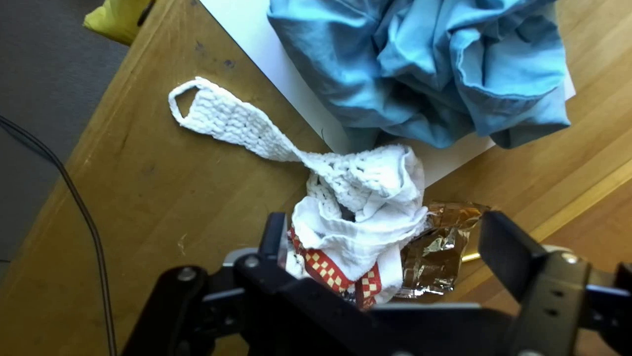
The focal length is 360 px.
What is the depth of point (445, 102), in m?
0.261
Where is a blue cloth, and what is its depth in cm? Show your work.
Position in the image: (419, 69)
Opposite edges: (300, 75), (569, 75)
Size in pixels = 569 − 300 = 269 px
True size ≈ 17.2 cm
Depth = focal length × true size ÷ size in pixels = 360 × 17.2 ÷ 269 = 23.0 cm
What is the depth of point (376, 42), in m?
0.258
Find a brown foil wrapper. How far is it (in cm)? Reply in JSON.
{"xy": [434, 257], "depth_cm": 44.2}
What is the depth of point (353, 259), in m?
0.325
